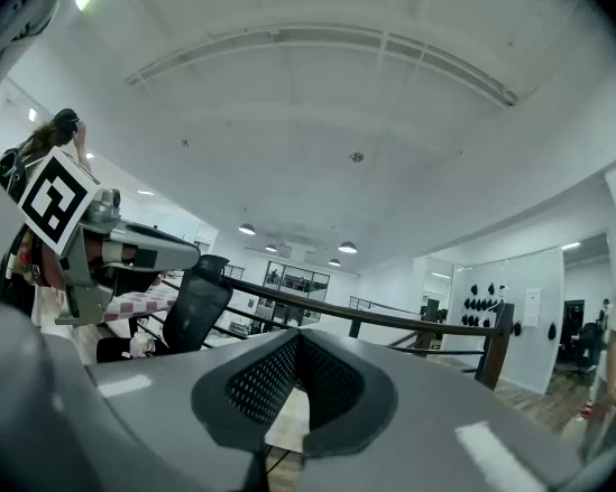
How long would a straight line from the surface at column 407, row 252 to the surface at column 301, row 290 be? Answer in metres. Roughly 4.65 m.
Tell me how far into the scene the surface at column 222, row 118 sits, measured from the camera. Answer in metres. The depth is 2.35 m.
I want the one farther from the camera, the surface at column 389, row 115 or the surface at column 199, row 323. It's the surface at column 389, row 115.
which is nearer, the surface at column 407, row 252 or the surface at column 301, row 290 The surface at column 407, row 252 is closer to the camera.
The surface at column 389, row 115 is how far from the surface at column 435, row 212? Answer in metres. Approximately 1.74 m.
What's the depth to the surface at column 435, row 212? Answer in metres. That's 2.51 m.
